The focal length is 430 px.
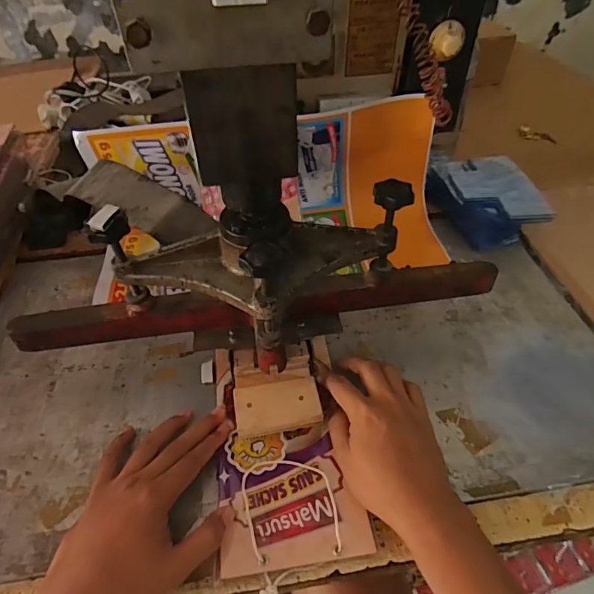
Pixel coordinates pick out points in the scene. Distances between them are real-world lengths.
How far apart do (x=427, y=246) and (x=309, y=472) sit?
0.410 m

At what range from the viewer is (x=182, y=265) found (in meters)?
0.379

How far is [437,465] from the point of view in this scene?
1.165ft

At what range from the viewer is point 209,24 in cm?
23.0

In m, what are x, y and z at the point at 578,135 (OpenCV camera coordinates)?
(0.539, -0.309, 0.818)

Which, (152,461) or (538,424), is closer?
(152,461)

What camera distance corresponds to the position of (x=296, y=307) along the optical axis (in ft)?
1.411

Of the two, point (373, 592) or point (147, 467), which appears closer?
point (147, 467)

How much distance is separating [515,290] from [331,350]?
0.256m

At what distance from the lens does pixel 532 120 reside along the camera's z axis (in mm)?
856

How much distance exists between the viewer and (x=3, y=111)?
1012 millimetres

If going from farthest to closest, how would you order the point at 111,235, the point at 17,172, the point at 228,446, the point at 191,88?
the point at 17,172 > the point at 228,446 > the point at 111,235 > the point at 191,88

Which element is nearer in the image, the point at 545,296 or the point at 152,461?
the point at 152,461

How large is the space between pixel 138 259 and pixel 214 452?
18.7 centimetres

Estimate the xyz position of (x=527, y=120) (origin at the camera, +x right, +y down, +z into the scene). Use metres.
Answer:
(0.464, -0.356, 0.861)

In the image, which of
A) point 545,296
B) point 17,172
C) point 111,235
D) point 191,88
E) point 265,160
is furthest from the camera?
point 17,172

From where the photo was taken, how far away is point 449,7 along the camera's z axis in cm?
49.5

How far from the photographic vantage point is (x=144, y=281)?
379mm

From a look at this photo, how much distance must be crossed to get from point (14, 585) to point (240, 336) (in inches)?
10.63

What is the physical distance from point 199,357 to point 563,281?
467mm

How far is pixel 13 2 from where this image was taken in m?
1.386

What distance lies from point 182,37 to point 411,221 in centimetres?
48.5

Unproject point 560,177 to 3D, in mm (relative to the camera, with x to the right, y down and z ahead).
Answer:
(449, -203, 728)
